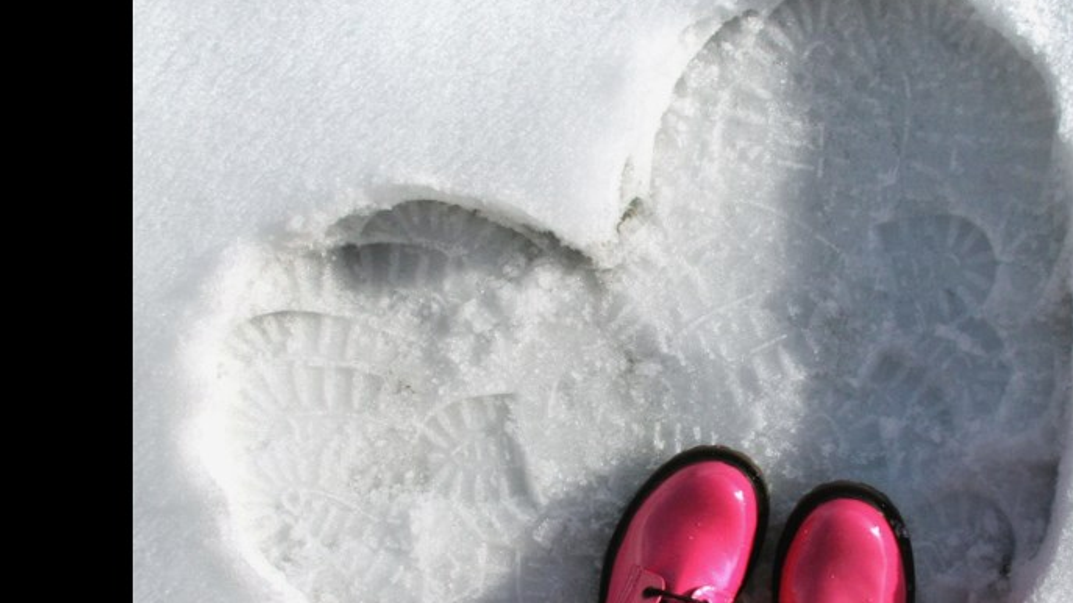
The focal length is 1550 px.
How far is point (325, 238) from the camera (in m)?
0.99
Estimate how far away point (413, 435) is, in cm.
101.7
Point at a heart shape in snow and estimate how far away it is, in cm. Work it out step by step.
Position in the image: (703, 330)
Endpoints: (247, 536), (1065, 211)
Size in the image = √((1065 − 247)² + (536 − 211)²) = 880 px
Actual size ≈ 57.3 cm
Depth = focal length × actual size / size in the image = 1550 × 57.3 / 880 = 100.9 cm
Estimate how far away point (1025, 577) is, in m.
0.98
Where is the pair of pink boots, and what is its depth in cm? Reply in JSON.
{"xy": [809, 594], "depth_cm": 99.7}
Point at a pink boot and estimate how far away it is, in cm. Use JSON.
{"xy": [670, 588], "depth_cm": 99.1}
